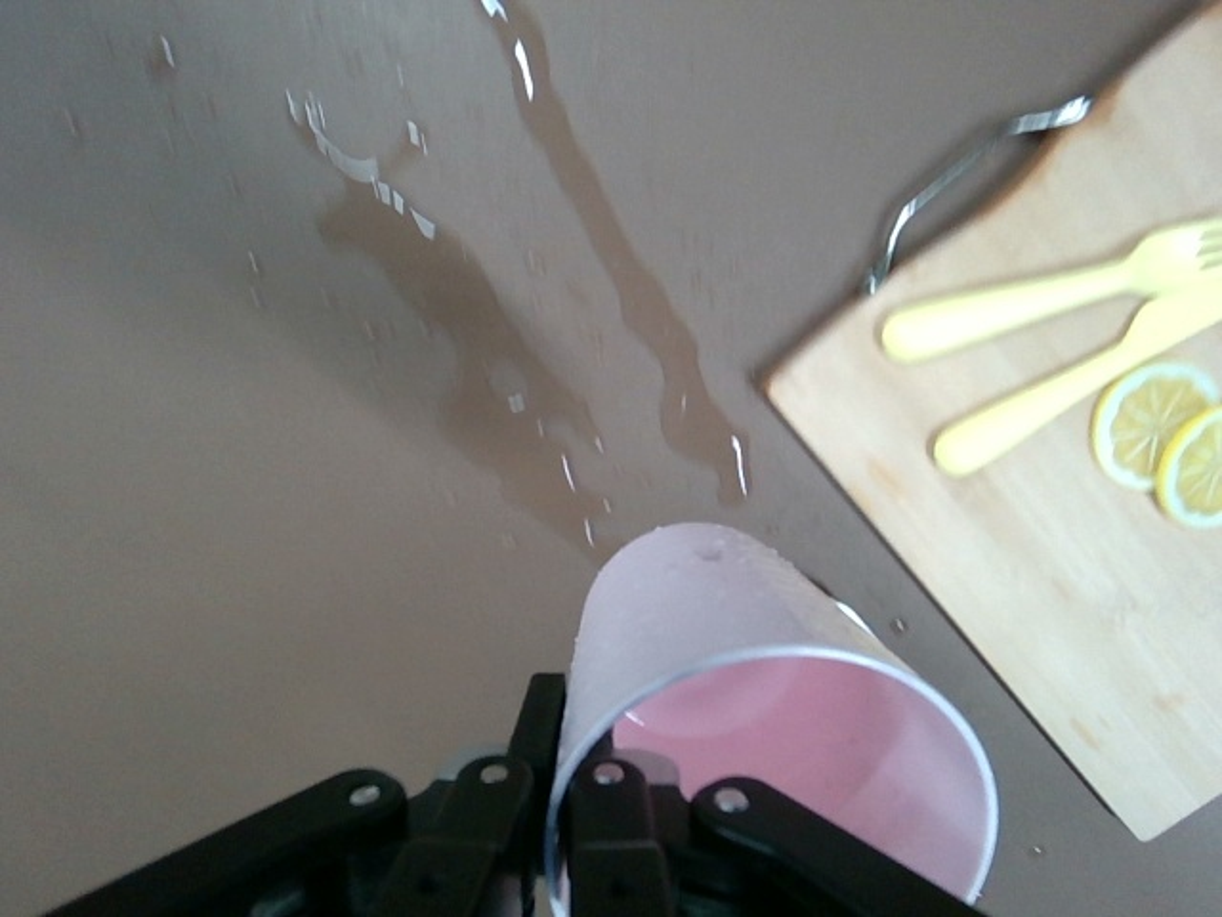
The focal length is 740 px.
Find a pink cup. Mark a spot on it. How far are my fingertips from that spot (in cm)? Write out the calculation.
Where the fingertips would meet: at (570, 746), depth ≈ 16.4 cm
Pink cup: at (715, 663), depth ≈ 12.0 cm
Forward = object depth - fingertip depth = 12.0 - 16.4 = -4.4 cm
Right of the fingertips ≈ 2.6 cm
Down from the fingertips ≈ -3.0 cm
Straight-line distance = √(forward² + right² + down²) = √((-4.4)² + 2.6² + (-3.0)²) = 5.9 cm
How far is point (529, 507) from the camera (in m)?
0.352
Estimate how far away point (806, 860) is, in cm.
9.8
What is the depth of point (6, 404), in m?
0.332
